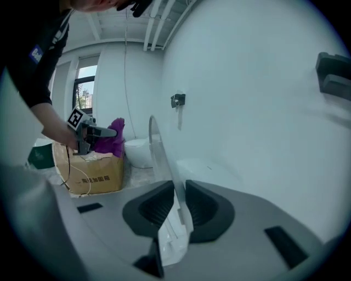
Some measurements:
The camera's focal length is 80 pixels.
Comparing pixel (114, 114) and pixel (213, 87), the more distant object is pixel (114, 114).
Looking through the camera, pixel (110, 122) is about 1.49 m away.
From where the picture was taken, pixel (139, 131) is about 1.78 m away.
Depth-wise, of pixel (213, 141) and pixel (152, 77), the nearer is pixel (213, 141).
